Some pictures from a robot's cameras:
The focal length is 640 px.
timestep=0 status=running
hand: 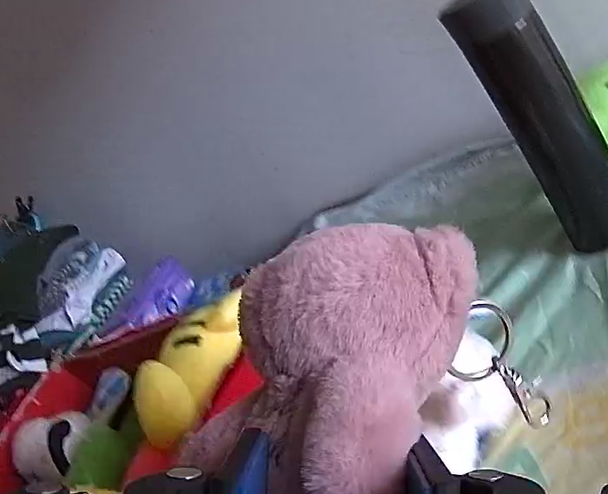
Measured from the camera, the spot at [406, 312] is 14.9 cm away.
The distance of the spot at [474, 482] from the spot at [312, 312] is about 5.9 cm.
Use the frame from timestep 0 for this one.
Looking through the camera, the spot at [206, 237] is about 101.3 cm away.
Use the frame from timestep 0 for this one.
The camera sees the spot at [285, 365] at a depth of 14.3 cm.
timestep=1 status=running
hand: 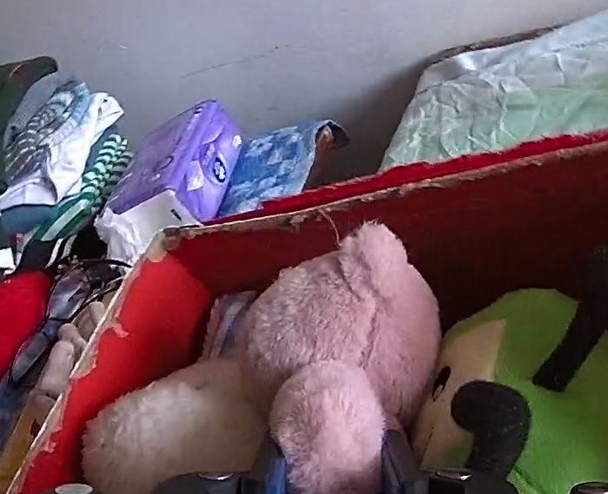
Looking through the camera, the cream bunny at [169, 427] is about 18.3 cm away.
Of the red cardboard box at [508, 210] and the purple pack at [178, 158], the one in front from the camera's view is the red cardboard box.
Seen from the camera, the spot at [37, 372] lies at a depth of 50.6 cm.
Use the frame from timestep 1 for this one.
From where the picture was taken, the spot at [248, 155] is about 63.4 cm away.
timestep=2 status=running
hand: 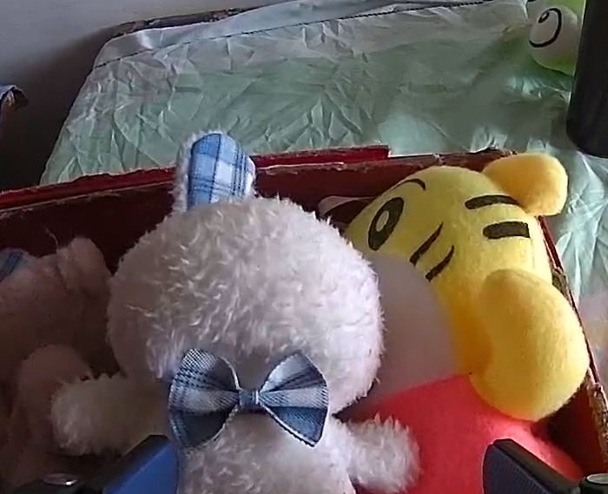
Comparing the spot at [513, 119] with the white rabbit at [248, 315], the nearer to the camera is the white rabbit at [248, 315].
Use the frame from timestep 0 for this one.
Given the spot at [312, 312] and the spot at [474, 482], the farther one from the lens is the spot at [312, 312].
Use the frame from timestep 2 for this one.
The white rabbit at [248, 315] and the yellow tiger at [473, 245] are 7.7 cm apart.
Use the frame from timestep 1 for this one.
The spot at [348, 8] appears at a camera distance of 61.3 cm.
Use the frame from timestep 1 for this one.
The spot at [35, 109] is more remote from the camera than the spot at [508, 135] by 17.9 cm.
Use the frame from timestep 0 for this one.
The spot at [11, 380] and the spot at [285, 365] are 90.8 cm apart.
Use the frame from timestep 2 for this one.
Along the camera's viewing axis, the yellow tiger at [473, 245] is 19.4 cm out.
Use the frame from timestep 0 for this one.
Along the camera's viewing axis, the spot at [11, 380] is 91.3 cm out.
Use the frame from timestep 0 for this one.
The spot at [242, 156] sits 88.0 cm from the camera.
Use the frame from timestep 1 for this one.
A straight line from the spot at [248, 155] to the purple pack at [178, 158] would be 9.7 cm long.
